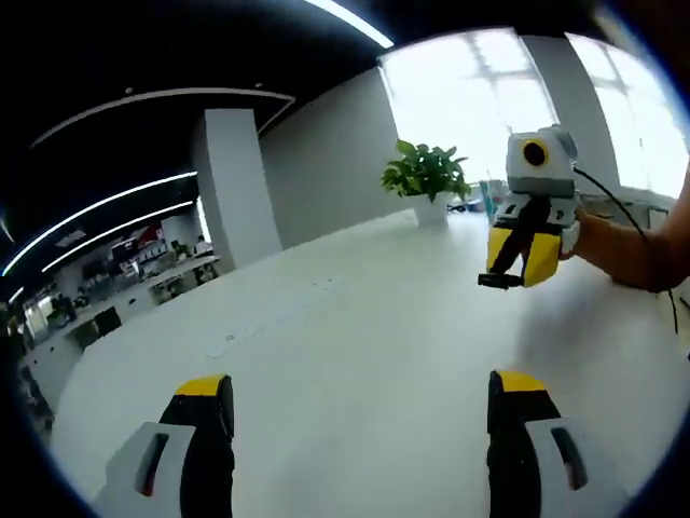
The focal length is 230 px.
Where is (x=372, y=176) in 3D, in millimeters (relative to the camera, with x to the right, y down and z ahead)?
(203, -1086, 2491)

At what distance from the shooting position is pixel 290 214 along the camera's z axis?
11.334 feet

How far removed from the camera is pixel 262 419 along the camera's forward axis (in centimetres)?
14.5

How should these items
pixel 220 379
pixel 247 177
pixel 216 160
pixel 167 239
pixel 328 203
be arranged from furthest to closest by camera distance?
pixel 167 239
pixel 328 203
pixel 247 177
pixel 216 160
pixel 220 379

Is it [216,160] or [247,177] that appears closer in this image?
[216,160]

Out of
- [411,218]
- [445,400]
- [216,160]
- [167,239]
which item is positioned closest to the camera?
[445,400]

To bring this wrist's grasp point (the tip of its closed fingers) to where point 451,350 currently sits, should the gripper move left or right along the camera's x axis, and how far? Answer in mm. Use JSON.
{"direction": "right", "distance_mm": 91}

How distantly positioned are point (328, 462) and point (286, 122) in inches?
150.86

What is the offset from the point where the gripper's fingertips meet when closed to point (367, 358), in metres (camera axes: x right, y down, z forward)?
(0.014, 0.033, 0.081)

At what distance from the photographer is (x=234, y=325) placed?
12.77 inches

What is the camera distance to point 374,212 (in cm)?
264.4

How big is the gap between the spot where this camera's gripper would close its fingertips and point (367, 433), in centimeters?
6.1

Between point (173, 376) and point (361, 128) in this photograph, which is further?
point (361, 128)

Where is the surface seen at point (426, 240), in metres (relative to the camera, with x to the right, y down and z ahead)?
(0.200, -0.084, 0.615)

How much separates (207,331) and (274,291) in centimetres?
16.5

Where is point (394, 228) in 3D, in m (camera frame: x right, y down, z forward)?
(0.156, -0.167, 0.894)

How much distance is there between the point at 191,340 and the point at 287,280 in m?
0.260

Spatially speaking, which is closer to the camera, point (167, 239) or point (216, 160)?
point (216, 160)

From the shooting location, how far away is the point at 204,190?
2245 mm

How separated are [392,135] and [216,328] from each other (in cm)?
252.4

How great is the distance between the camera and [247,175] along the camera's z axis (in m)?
2.409

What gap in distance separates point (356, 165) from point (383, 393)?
2.752 meters

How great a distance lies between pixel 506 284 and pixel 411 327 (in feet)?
0.447

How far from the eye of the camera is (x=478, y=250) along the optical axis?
438 mm

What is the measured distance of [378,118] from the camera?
218.1cm

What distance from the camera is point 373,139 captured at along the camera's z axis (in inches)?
91.27

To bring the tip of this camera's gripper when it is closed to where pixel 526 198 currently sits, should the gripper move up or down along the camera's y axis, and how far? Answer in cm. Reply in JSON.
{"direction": "up", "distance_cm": 12.3}
